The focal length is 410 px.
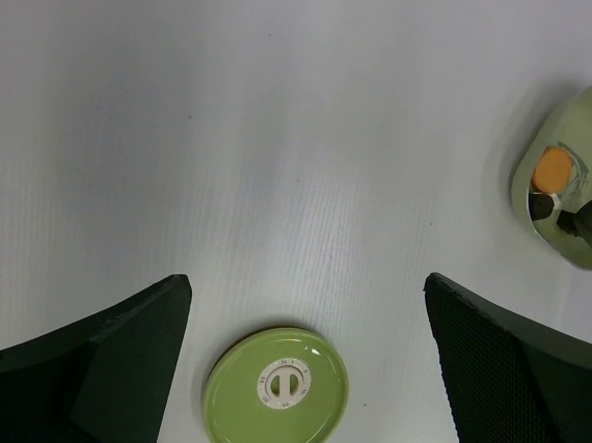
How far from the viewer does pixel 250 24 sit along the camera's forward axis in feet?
0.894

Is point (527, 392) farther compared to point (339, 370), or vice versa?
point (339, 370)

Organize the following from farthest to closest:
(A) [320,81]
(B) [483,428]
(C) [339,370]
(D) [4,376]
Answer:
(C) [339,370] → (A) [320,81] → (B) [483,428] → (D) [4,376]

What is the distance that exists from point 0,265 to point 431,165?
31.3 centimetres

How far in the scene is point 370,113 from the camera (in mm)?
307

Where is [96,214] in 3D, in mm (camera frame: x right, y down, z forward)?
(-128, -5, 261)

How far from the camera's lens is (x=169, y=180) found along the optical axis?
0.271m

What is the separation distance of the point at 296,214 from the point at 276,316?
8.0 cm

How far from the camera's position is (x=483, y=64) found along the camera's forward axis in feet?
1.087

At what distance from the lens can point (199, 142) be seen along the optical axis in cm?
27.4

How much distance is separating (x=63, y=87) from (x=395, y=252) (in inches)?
10.27

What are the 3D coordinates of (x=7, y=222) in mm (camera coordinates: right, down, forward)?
(-175, 1, 247)

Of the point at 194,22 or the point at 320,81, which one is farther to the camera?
the point at 320,81

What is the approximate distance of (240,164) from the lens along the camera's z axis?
28.4 centimetres

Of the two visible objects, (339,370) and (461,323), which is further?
(339,370)

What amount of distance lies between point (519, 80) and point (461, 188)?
0.346 feet

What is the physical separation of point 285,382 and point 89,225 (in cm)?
18.1

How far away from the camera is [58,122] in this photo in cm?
24.7

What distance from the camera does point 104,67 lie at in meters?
0.250

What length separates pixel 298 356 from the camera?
0.311m

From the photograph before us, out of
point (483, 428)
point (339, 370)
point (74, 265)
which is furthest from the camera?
point (339, 370)

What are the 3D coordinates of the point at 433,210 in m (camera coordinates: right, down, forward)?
(0.115, -0.009, 0.338)

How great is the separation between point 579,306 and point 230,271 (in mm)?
365
